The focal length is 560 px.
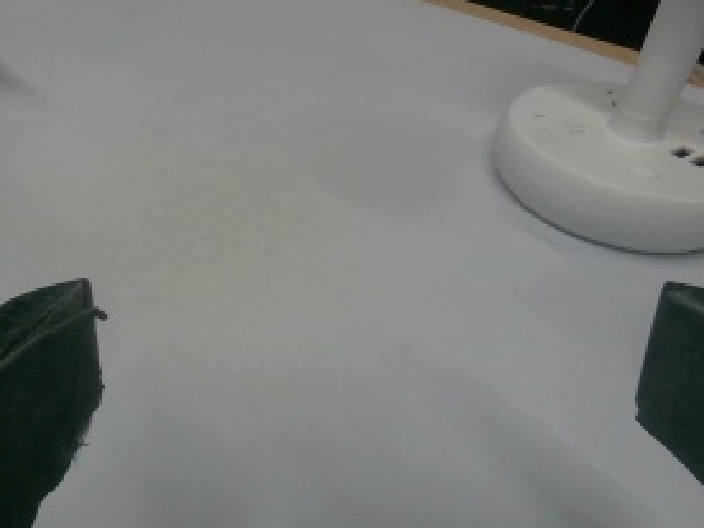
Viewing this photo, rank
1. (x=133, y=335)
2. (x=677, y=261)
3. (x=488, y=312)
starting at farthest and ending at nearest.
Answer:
(x=677, y=261) → (x=488, y=312) → (x=133, y=335)

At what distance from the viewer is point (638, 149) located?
250 millimetres

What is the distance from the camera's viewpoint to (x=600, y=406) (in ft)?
0.587

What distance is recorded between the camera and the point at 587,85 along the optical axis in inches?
11.87

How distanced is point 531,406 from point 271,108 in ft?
0.736

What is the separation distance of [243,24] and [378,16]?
113 millimetres

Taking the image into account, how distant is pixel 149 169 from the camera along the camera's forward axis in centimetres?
26.3

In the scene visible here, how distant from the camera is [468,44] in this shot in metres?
0.425

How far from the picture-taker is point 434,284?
0.712ft

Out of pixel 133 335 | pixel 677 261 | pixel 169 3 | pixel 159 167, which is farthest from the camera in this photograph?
pixel 169 3

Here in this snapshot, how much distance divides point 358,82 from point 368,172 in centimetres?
10.8

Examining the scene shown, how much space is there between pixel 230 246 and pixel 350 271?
5.0 centimetres

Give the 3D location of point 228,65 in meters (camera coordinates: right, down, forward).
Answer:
(-0.083, -0.133, 0.366)

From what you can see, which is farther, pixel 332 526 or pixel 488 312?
pixel 488 312

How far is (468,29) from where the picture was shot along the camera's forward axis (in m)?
0.453

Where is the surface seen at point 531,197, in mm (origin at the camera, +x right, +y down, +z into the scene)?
(78, -29, 251)

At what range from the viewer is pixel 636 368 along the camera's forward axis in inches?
7.58

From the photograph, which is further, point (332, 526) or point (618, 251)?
point (618, 251)

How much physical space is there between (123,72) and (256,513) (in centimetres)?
30.2

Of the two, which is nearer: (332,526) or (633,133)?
(332,526)

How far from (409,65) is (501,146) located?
0.479 feet

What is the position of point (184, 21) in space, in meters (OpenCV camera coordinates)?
(-0.131, -0.190, 0.425)

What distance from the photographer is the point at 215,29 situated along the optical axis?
1.368 feet
